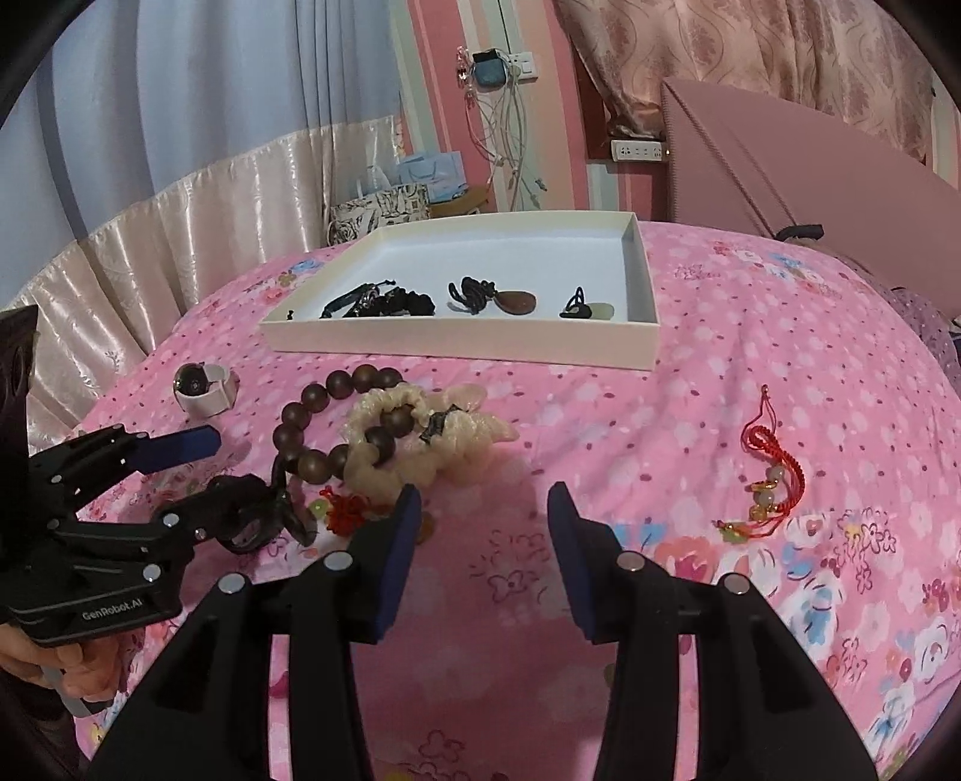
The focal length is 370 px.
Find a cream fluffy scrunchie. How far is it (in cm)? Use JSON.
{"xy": [458, 454], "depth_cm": 16.6}
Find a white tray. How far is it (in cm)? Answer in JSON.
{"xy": [545, 253], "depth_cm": 36.7}
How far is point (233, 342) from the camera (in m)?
0.35
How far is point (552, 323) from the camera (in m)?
0.21
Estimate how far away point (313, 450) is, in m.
0.19
